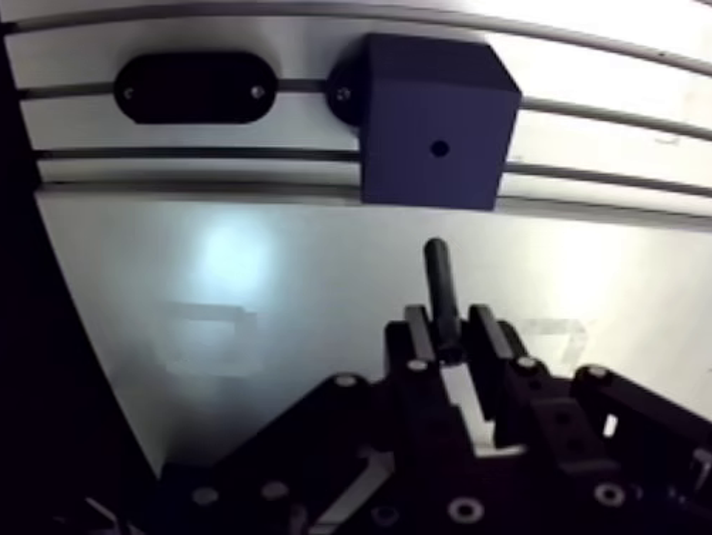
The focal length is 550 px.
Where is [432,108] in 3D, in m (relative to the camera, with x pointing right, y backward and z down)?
(0.038, -0.257, -0.077)

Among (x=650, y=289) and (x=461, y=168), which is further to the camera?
(x=650, y=289)

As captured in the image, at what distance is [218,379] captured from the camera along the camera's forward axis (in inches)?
19.89

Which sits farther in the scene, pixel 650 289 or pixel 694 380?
pixel 694 380

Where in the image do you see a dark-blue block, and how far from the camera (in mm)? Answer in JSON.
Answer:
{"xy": [441, 94], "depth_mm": 252}

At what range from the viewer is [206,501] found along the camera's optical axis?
90 millimetres

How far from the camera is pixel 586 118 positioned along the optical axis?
33.4 cm

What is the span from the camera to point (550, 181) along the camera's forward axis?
0.37m

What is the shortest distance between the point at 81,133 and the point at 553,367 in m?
0.46

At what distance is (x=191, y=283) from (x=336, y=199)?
139mm

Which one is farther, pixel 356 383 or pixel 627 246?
pixel 627 246

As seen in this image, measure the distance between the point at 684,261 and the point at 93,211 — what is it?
1.558 feet

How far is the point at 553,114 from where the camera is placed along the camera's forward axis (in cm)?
33.3

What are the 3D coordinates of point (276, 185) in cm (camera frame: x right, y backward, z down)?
(-5.4, -36.9, -5.6)

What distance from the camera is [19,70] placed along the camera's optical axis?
29.8 centimetres

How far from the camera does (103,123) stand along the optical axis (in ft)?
1.09

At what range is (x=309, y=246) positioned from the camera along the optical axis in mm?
395

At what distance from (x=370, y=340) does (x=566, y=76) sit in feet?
0.89
